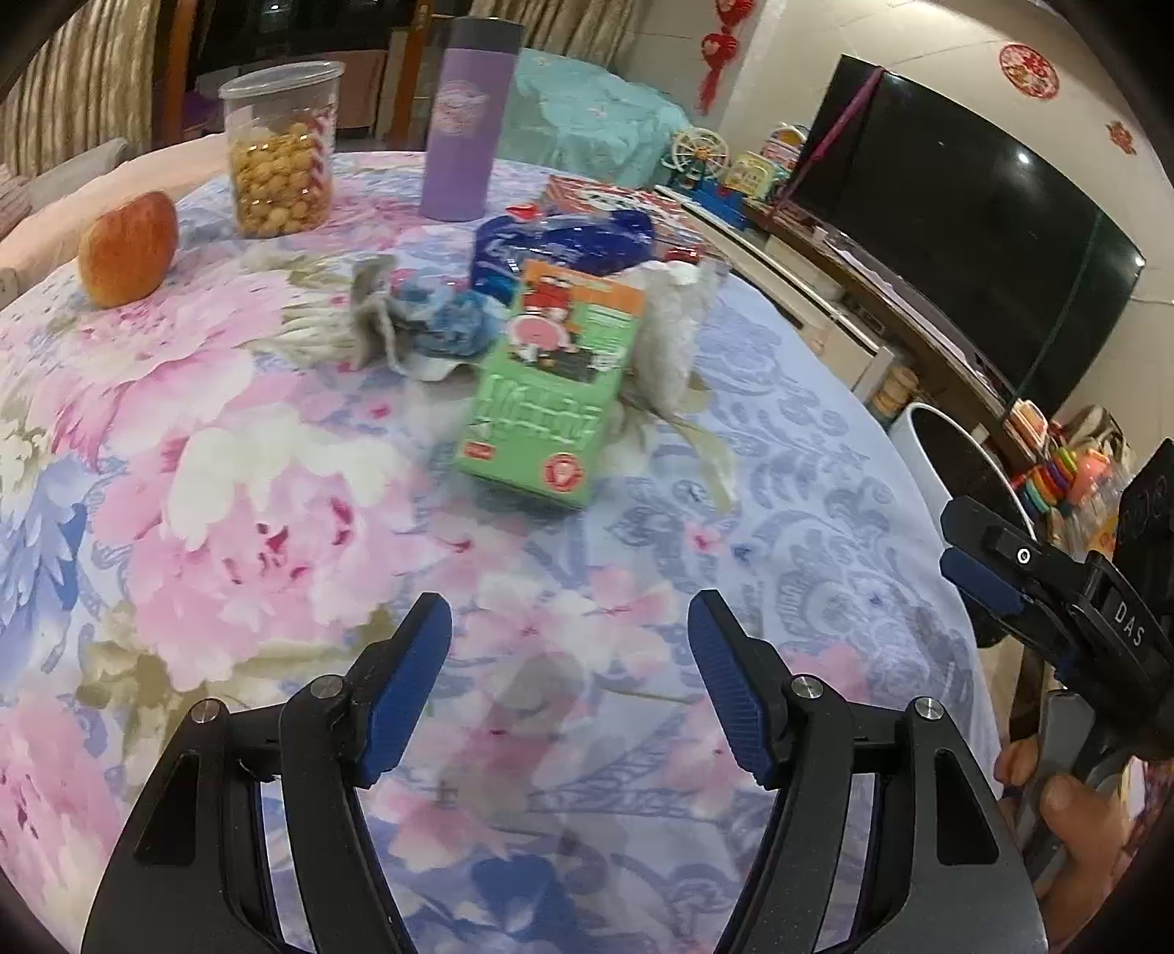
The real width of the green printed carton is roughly 4.8 cm.
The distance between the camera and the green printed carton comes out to 15.5 cm.
